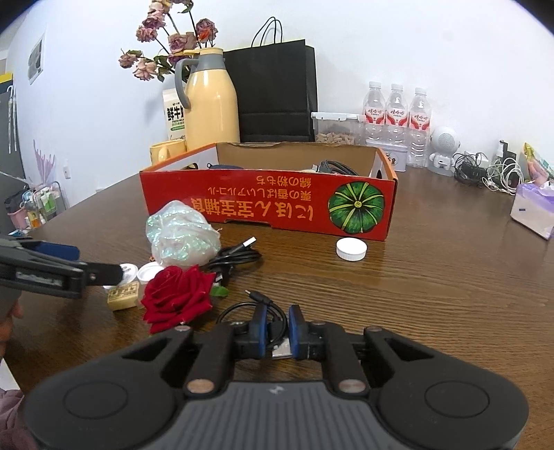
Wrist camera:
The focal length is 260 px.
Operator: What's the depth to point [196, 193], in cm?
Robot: 30.0 centimeters
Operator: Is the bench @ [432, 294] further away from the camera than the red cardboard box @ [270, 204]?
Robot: no
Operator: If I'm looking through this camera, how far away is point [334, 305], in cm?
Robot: 19.0 centimeters
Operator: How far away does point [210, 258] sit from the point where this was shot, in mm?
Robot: 216 millimeters
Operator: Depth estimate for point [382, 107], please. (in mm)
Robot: 566 millimeters
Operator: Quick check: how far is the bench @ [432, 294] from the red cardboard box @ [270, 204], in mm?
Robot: 189 millimeters
